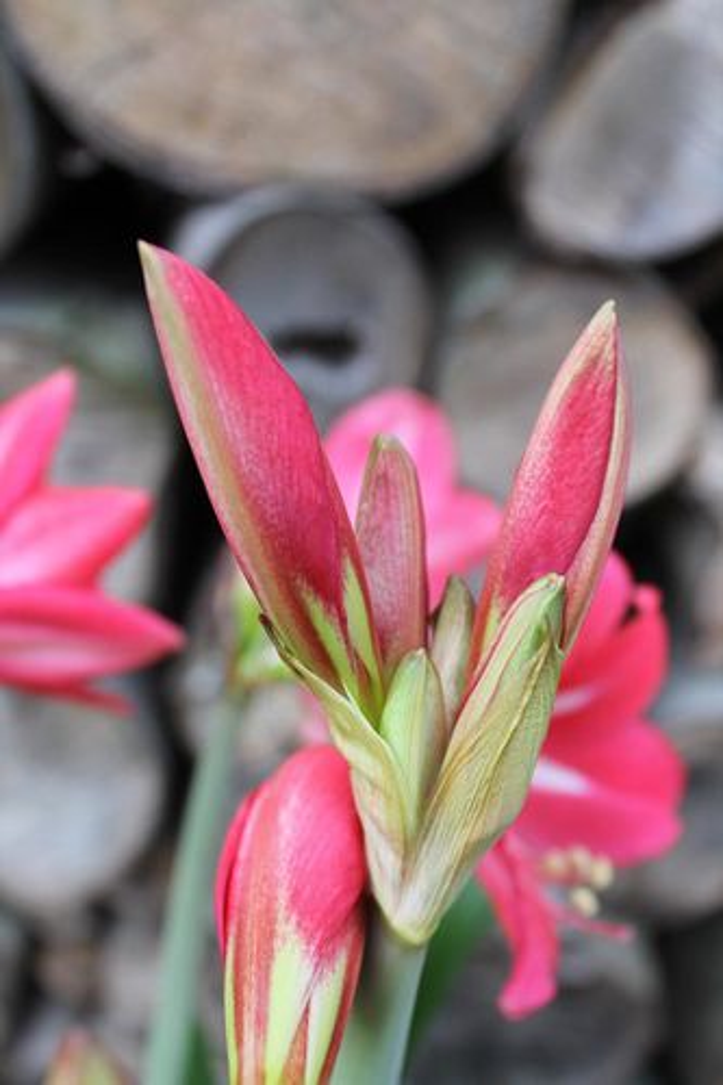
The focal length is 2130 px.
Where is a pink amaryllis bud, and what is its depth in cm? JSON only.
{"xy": [263, 476], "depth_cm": 39.2}
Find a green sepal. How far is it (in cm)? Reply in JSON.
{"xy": [485, 760], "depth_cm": 39.7}
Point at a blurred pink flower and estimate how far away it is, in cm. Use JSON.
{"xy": [587, 786], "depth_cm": 59.5}
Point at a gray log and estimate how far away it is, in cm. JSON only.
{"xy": [535, 343], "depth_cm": 108.7}
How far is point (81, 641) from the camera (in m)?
0.578
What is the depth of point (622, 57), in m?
1.020
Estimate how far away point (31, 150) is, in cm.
104.5
